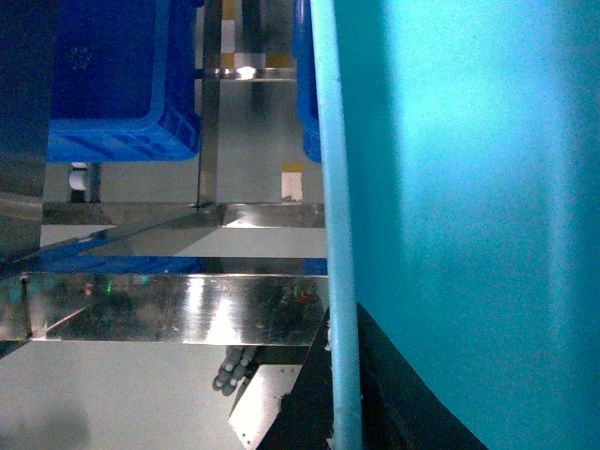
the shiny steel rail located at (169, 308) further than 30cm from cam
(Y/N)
N.
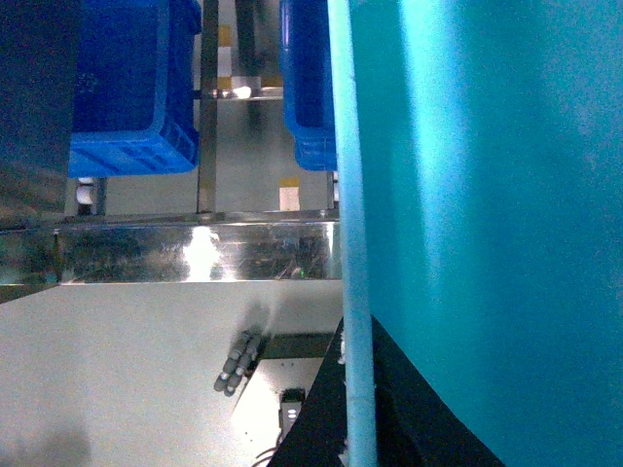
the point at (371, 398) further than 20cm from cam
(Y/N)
N.
